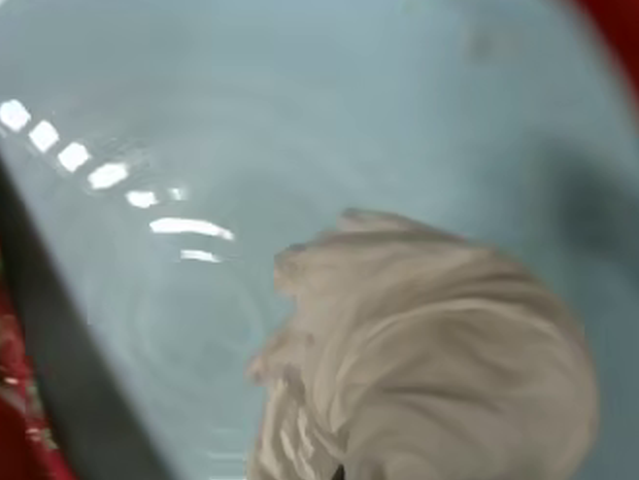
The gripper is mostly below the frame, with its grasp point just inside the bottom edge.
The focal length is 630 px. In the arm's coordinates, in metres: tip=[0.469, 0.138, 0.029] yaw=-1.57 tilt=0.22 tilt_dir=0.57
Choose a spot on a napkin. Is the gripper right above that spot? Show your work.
Napkin: at (428, 374)
Where the gripper would land: (414, 362)
Offset right in the picture ≈ 0.004 m
Offset up in the picture ≈ 0.010 m
Picture right, in the arm's axes = (cos(yaw), sin(yaw)) = (cos(-1.57), sin(-1.57)) = (0.001, -1.000)
Picture up, in the arm's axes = (-sin(yaw), cos(yaw)) = (1.000, 0.001)
Move = offset right × picture right + offset up × picture up = 0.004 × (0.001, -1.000) + 0.010 × (1.000, 0.001) = (0.010, -0.004) m
Target = tip + move = (0.469, 0.138) + (0.010, -0.004) = (0.479, 0.134) m
Distance to move = √(0.010² + (-0.004)²) = 0.011 m
Lined up (within 0.02 m)? 0.011 < 0.02, so yes
